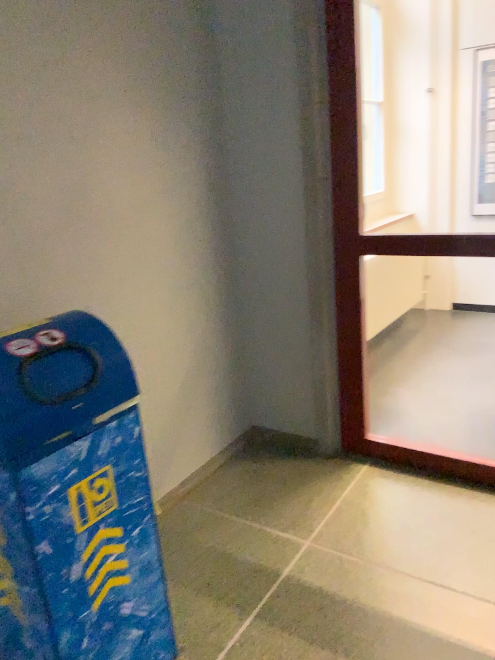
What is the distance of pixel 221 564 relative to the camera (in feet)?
6.81

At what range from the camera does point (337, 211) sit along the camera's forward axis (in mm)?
2391

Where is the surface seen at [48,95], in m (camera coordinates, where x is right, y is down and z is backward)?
(-0.64, -0.74, -1.79)

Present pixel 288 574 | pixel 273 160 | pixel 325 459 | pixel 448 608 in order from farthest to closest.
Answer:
1. pixel 325 459
2. pixel 273 160
3. pixel 288 574
4. pixel 448 608

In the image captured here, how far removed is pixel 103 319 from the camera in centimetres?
208

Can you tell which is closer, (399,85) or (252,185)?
(252,185)

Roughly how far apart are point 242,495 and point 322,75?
1.85 m

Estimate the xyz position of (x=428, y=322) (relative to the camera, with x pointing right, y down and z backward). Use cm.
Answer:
(160, 0, -484)

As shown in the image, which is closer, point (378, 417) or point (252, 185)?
point (252, 185)

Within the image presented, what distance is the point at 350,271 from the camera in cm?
242

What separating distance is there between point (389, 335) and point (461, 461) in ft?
6.74

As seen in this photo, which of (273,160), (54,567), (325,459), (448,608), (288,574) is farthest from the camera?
(325,459)

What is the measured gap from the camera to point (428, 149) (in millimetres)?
4648

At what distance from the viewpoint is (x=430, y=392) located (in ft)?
11.1

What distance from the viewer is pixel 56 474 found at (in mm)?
1272

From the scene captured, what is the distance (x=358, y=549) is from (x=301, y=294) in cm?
113

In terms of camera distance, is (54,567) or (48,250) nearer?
(54,567)

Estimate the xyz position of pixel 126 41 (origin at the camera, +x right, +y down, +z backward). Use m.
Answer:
(-0.45, -1.05, -2.05)

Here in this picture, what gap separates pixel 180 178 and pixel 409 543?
176 centimetres

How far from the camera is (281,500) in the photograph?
2439 mm

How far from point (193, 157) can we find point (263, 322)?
86cm

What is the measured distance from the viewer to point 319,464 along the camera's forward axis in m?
2.71

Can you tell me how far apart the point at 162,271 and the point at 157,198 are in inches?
11.9
